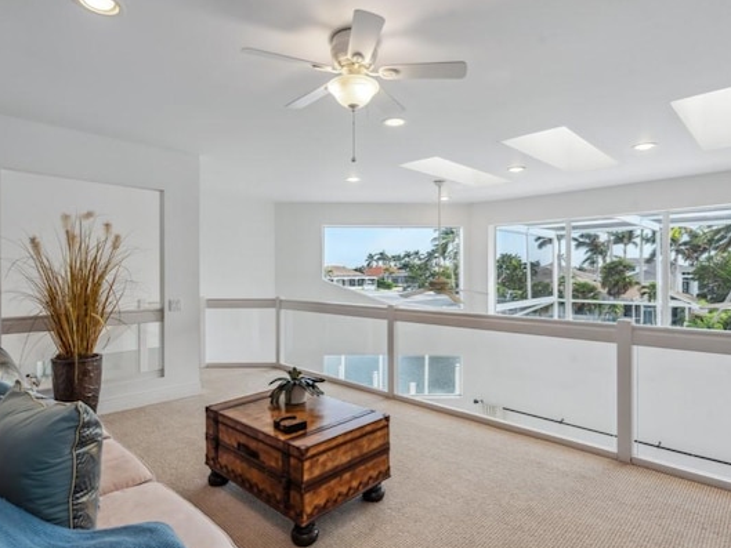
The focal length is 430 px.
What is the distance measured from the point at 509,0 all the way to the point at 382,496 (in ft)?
8.39

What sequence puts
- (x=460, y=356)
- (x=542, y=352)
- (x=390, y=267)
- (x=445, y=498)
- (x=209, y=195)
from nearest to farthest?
(x=445, y=498), (x=542, y=352), (x=460, y=356), (x=209, y=195), (x=390, y=267)

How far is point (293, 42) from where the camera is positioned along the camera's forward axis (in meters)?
2.24

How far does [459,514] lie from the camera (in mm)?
2257

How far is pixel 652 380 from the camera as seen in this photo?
2.95m

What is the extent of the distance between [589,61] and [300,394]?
2.53m

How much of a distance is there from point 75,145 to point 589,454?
15.4ft

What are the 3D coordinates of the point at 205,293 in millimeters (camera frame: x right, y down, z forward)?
(-2425, 298, 6483)

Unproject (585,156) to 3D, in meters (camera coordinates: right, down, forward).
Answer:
(2.43, -1.30, 4.80)

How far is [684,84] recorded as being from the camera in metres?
2.76

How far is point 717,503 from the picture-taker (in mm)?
2370

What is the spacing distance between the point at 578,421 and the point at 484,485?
121 cm

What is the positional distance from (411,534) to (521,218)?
5811 mm

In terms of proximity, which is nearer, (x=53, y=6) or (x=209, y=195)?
(x=53, y=6)

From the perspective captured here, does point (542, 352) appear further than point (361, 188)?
No

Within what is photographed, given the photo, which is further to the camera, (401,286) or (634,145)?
(401,286)

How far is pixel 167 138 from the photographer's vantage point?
386 centimetres

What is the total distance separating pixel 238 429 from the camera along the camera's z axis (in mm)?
2325

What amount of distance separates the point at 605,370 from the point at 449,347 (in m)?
1.51

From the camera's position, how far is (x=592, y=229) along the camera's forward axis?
640cm

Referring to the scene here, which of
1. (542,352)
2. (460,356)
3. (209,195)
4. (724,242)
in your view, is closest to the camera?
(542,352)

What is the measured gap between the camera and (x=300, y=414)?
2404mm

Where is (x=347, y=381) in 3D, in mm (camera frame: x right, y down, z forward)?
(-200, 1198, 4739)
